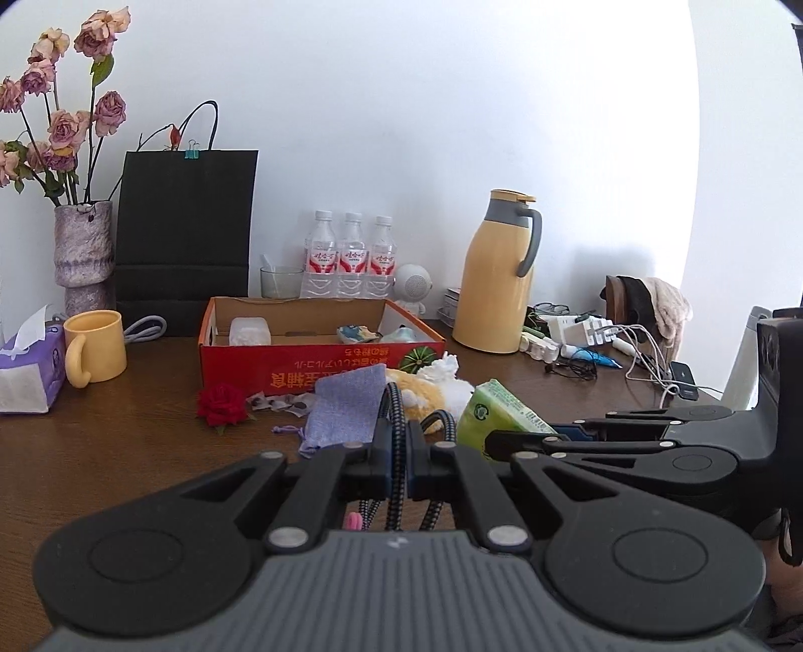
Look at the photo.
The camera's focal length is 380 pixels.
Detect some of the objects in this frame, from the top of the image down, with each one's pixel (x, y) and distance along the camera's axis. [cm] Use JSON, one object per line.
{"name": "black paper bag", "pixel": [182, 239], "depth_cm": 54.4}
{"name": "clear plastic bottle", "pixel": [353, 253], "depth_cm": 72.6}
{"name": "clear plastic bottle", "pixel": [319, 281], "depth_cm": 71.6}
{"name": "clear plastic bottle", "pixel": [378, 281], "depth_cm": 76.2}
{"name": "yellow thermos jug", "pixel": [495, 290], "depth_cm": 68.0}
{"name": "white power strip", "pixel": [591, 331], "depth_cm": 73.6}
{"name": "red cardboard box", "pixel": [305, 347], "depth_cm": 44.6}
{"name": "yellow mug", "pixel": [96, 352], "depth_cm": 37.7}
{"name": "red rose flower", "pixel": [222, 404], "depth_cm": 36.6}
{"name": "purple cloth pouch", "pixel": [345, 409], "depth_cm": 43.2}

